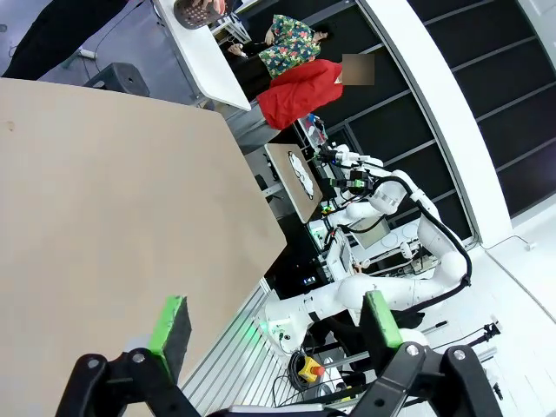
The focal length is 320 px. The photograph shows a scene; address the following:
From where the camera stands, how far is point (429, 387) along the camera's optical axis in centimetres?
9.4

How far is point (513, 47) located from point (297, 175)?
417.3 centimetres

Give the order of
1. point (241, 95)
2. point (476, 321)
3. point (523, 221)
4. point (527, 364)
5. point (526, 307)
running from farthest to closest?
1. point (523, 221)
2. point (476, 321)
3. point (526, 307)
4. point (527, 364)
5. point (241, 95)

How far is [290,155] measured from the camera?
2439 millimetres

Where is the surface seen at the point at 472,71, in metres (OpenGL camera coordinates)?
(2.801, 2.043, -3.610)

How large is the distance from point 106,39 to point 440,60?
4.14 m

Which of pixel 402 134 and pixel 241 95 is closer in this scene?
pixel 241 95

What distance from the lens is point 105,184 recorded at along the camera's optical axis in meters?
0.51

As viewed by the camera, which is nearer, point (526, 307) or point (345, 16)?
point (526, 307)

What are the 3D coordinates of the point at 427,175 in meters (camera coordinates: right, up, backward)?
(2.337, 0.586, -4.510)

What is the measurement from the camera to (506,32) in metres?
3.25

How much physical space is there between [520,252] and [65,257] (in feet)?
15.83

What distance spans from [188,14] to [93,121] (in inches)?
38.97

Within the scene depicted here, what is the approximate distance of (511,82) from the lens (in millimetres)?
3463

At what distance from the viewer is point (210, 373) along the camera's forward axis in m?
0.73

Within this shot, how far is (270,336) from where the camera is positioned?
1052mm

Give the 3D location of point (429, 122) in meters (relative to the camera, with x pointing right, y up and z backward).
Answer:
(2.285, 1.376, -4.235)

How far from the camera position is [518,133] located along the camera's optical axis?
363.2 cm

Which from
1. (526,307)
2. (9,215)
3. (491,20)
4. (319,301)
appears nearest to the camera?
(9,215)

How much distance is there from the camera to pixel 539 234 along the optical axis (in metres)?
3.40

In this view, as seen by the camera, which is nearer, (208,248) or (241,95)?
(208,248)

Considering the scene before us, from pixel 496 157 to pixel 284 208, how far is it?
145.61 inches

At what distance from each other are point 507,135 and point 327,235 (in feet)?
12.00
